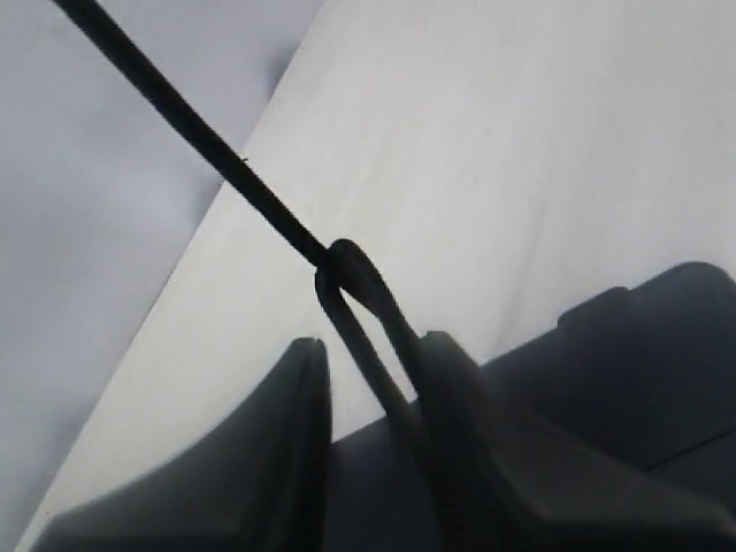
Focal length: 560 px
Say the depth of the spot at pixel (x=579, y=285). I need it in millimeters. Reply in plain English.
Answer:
285 millimeters, roughly.
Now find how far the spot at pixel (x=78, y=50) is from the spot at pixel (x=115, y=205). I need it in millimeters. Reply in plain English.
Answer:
About 117 millimeters, straight-line.
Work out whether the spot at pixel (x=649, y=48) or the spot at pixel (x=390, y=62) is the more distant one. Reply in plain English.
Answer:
It would be the spot at pixel (x=390, y=62).
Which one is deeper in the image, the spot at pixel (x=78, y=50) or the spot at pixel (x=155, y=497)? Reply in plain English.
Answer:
The spot at pixel (x=78, y=50) is farther.
